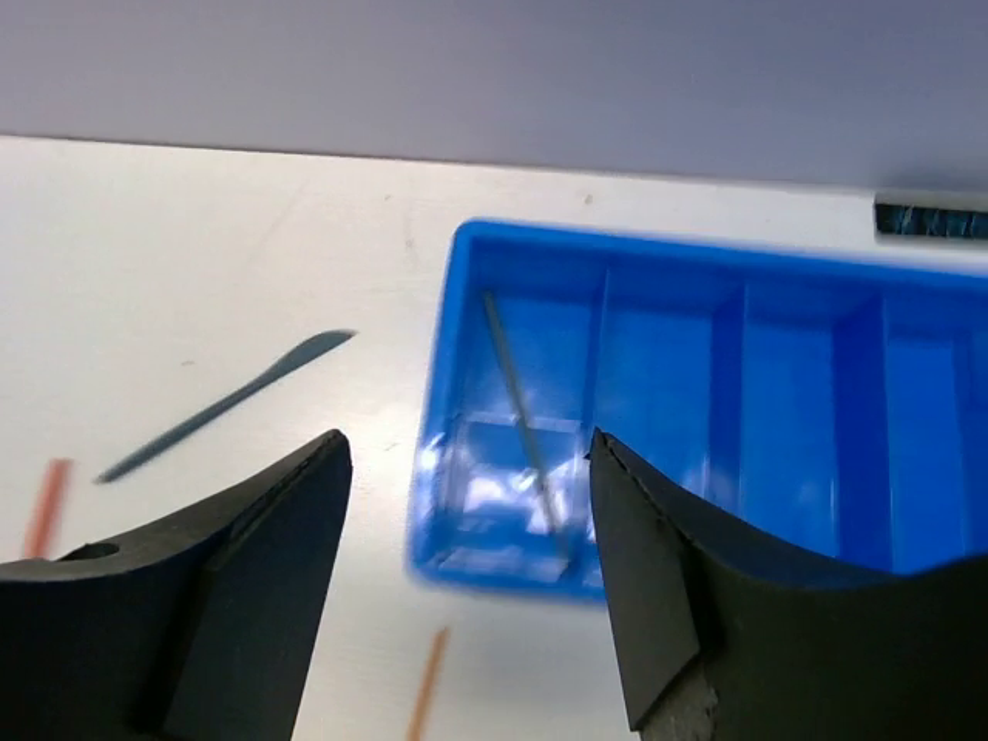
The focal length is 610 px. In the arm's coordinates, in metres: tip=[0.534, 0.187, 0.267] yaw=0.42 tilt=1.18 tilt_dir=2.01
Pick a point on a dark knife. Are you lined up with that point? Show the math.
Dark knife: pixel (224, 405)
Where the gripper would land, going straight down: (500, 515)
Gap right in the picture: about -0.187 m
Gap up in the picture: about 0.072 m
Picture right, in the arm's axes = (cos(yaw), sin(yaw)) = (cos(0.42), sin(0.42)) = (0.913, 0.408)
Picture up, in the arm's axes = (-sin(yaw), cos(yaw)) = (-0.408, 0.913)
Move = gap right * picture right + gap up * picture up = -0.187 * (0.913, 0.408) + 0.072 * (-0.408, 0.913) = (-0.200, -0.011) m
Goal = tip + move = (0.534, 0.187) + (-0.200, -0.011) = (0.334, 0.176) m
Length of the move = sqrt((-0.200)^2 + (-0.011)^2) = 0.200 m
Lined up (within 0.02 m)? 0.200 >= 0.02, so no
